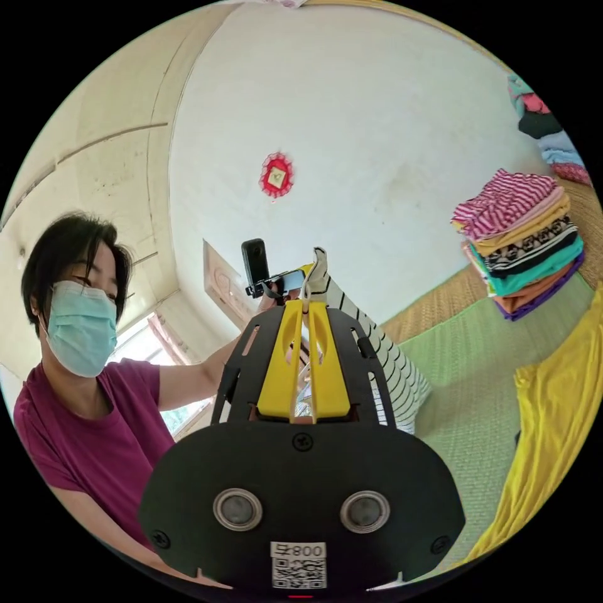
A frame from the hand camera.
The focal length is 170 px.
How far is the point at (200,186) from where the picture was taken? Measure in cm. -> About 140.2cm from the camera.
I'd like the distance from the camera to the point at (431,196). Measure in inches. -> 23.6in, roughly.
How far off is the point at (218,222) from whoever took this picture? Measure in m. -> The depth is 1.556m.
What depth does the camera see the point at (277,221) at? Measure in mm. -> The depth is 1188mm.
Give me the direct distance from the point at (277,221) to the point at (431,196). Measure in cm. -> Looks like 99.8cm.
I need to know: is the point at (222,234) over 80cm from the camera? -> yep
